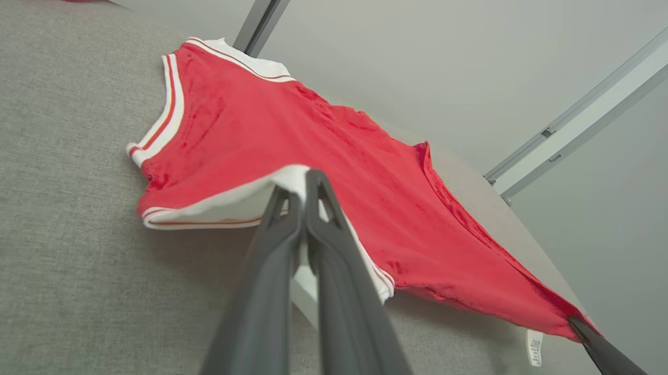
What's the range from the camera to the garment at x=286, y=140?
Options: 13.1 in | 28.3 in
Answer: 13.1 in
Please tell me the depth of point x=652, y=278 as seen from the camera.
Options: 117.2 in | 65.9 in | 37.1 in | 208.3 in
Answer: 37.1 in
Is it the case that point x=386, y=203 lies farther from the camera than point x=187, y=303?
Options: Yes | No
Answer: Yes
